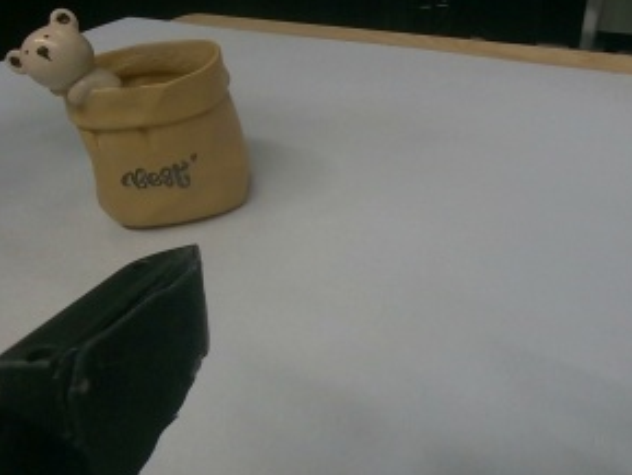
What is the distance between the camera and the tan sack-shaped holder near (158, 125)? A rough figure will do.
22 centimetres
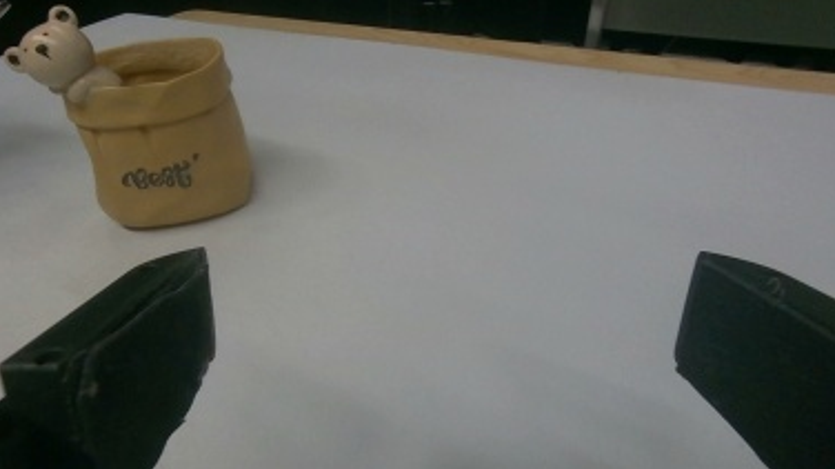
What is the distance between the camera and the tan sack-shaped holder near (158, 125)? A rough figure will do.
22 centimetres
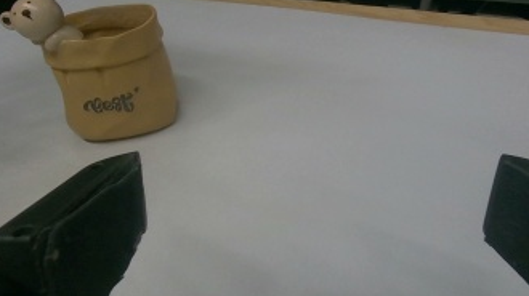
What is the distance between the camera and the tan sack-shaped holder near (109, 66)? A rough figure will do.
22 centimetres
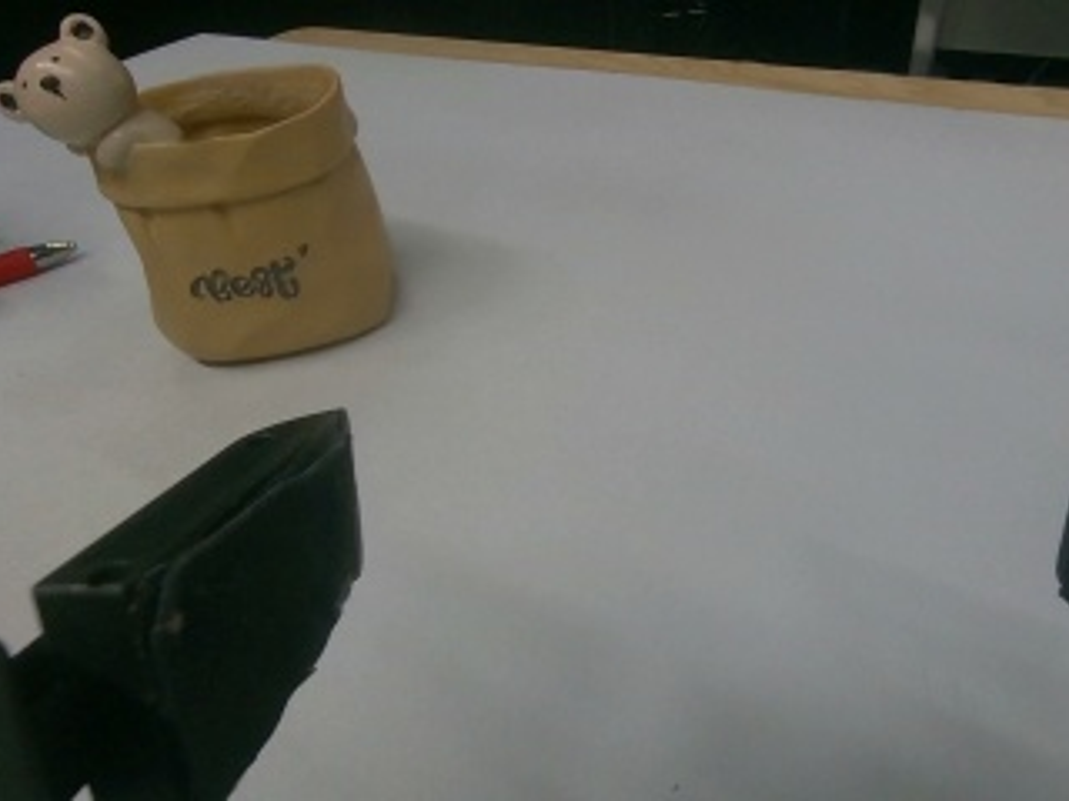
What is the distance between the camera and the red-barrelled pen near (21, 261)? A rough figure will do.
31 centimetres
